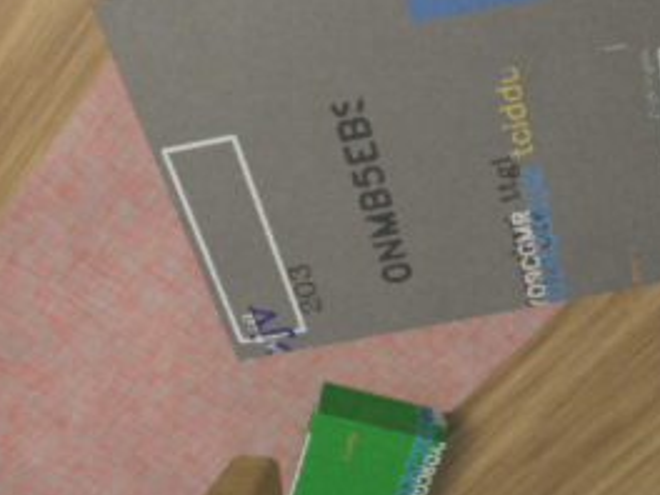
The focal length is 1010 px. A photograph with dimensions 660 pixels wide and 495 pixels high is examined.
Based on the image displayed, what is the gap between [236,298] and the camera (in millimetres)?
450

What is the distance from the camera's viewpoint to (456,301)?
438 mm

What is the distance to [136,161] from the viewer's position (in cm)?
43.7

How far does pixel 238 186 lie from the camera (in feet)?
1.393

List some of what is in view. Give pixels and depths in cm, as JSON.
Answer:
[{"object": "box", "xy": [366, 461], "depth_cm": 46.5}, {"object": "book", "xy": [458, 113], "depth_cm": 39.8}]

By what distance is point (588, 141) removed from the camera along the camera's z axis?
395 mm

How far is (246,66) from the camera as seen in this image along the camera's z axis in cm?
40.0

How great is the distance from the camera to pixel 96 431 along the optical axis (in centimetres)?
50.7
